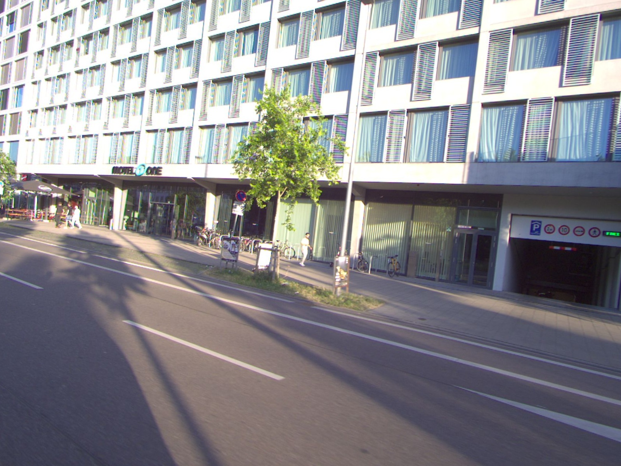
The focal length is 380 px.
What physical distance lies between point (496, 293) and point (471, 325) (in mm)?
7490

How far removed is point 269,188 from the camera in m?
13.6

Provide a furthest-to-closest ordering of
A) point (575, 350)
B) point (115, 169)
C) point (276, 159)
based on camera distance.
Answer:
point (115, 169) > point (276, 159) > point (575, 350)

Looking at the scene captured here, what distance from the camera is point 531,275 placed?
32.1 meters

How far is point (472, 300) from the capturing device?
527 inches

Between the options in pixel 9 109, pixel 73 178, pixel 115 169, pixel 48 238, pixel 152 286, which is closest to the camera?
pixel 152 286

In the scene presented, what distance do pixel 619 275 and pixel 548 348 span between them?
40.8ft

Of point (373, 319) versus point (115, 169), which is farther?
point (115, 169)

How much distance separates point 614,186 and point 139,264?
1744cm

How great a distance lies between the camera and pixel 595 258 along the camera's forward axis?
27990mm

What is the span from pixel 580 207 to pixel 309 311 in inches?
511

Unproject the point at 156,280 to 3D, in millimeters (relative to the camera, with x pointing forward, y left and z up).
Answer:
(10859, 4370, -1312)

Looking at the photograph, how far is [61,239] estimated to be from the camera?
20.9 meters

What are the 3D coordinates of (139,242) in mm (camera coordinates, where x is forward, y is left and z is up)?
(23465, 10443, -551)

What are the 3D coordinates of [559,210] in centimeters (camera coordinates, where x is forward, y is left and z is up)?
(1591, -1037, 90)

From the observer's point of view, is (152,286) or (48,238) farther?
(48,238)

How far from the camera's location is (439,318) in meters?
9.97

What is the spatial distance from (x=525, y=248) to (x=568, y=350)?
834 inches

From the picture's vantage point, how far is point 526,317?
36.8 feet

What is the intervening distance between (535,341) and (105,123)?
33.2 m

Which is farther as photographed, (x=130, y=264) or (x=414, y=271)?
(x=414, y=271)

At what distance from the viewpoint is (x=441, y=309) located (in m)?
11.3

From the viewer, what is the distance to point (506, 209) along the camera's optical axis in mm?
16960
